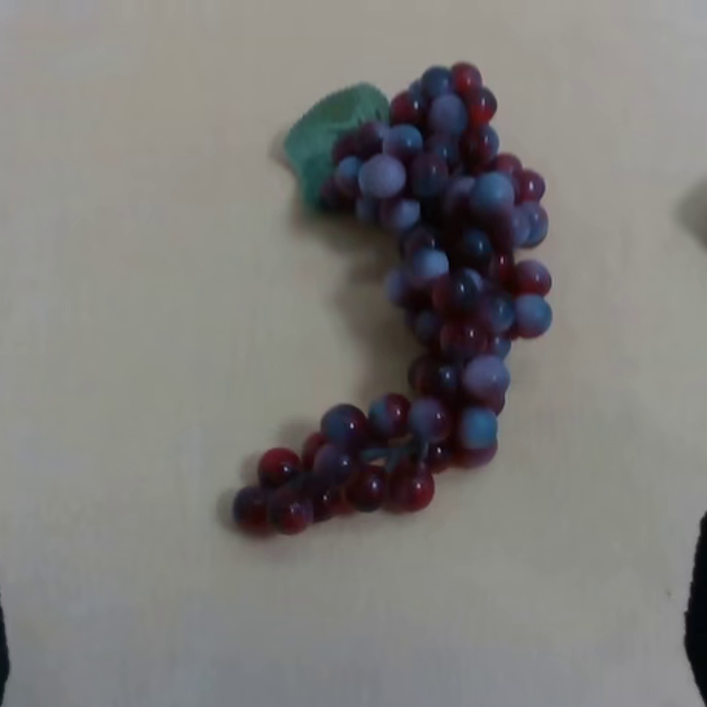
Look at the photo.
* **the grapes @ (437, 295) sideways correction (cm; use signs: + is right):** 4.8
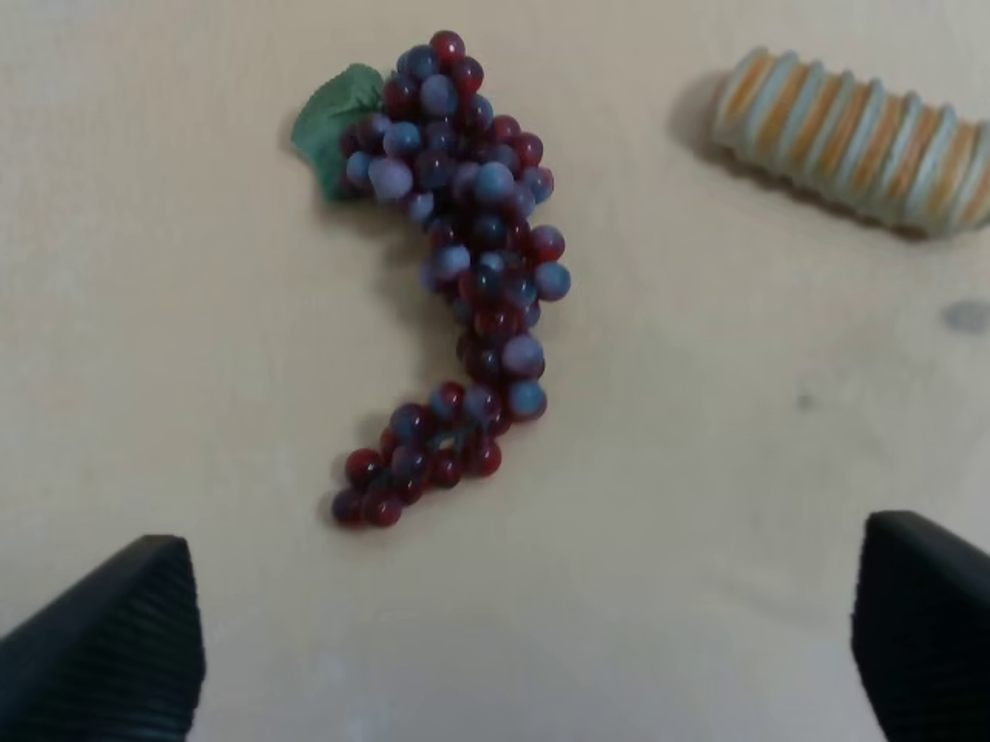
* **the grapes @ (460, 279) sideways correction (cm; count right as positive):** -1.7
